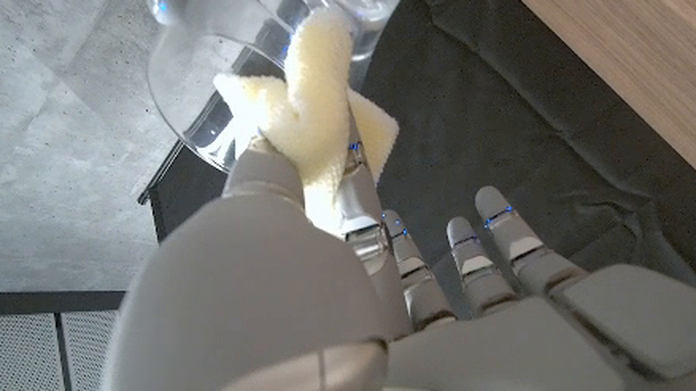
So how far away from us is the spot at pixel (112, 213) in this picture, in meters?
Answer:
Close to 1.18 m.
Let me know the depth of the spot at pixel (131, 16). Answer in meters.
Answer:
It's roughly 0.83 m from the lens.
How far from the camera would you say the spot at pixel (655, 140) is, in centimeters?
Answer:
Looks like 37 cm.
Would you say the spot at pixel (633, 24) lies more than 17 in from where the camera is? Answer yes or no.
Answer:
no
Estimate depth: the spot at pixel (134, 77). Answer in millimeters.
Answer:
I'd say 925 mm.
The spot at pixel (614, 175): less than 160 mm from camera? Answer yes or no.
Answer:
no
